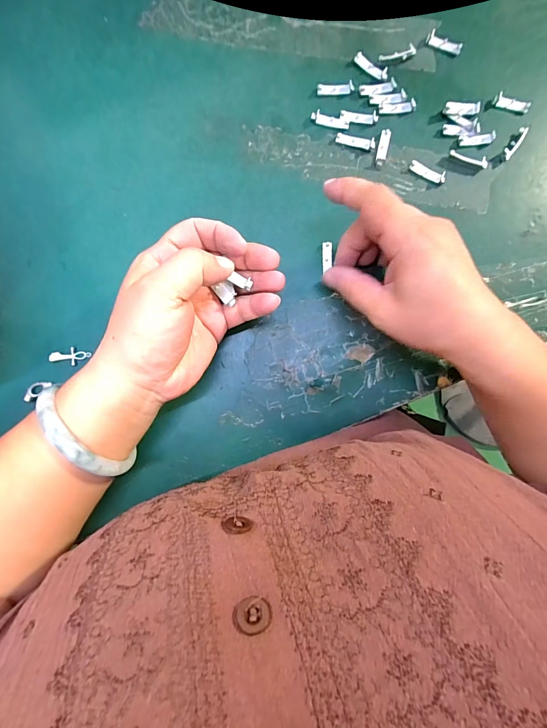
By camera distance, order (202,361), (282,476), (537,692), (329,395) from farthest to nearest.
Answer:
1. (329,395)
2. (202,361)
3. (282,476)
4. (537,692)

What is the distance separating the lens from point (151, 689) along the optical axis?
12.1cm

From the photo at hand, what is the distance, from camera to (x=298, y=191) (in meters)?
0.276

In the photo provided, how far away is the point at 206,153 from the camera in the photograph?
27.5cm

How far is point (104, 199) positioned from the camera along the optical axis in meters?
0.270

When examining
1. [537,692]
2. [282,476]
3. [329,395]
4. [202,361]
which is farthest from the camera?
[329,395]

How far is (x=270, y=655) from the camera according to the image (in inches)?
5.09

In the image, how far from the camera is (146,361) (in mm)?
190

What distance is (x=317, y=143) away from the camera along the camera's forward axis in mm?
279

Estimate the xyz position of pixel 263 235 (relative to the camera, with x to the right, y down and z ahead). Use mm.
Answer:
(-8, -99, 275)

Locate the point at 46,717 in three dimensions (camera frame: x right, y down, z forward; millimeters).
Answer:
(-74, 116, 117)

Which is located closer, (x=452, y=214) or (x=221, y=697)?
(x=221, y=697)

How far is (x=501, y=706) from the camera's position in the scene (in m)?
0.111

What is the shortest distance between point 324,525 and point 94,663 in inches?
3.92

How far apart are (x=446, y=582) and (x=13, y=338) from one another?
303 mm

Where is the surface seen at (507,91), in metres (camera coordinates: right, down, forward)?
(0.186, -0.217, 0.285)

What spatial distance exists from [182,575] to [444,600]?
0.103 m

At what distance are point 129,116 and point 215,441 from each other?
258 millimetres

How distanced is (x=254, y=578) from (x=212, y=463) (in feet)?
0.406

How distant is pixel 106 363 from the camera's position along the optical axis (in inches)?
7.58

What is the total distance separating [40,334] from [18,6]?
25.8 cm

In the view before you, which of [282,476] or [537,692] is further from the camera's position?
[282,476]

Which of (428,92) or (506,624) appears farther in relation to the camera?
(428,92)
